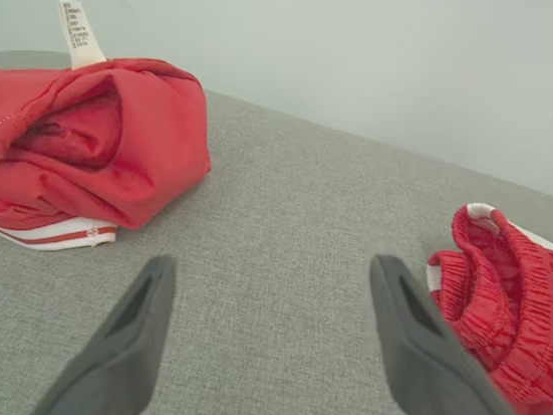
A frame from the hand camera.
I want to know how far point (538, 27) is from the camera. [millimeters]
=> 527 millimeters
Checking: how far is point (92, 312) from my camera right now, in millimeters?
=> 215 millimeters
Does the camera see point (259, 97) at a greater distance than point (353, 211)?
=> yes
How far away from the viewer does point (155, 229) sit, in millimeters?
=> 262 millimeters
What's nearer the camera in this picture, point (320, 387) or point (265, 232)?
=> point (320, 387)
How far apart are point (259, 97) and point (155, 229) in real space, point to point, in millimeters?
=> 371 millimeters
Point (320, 387) from point (538, 27), distance, in millimeters?
=> 490 millimeters
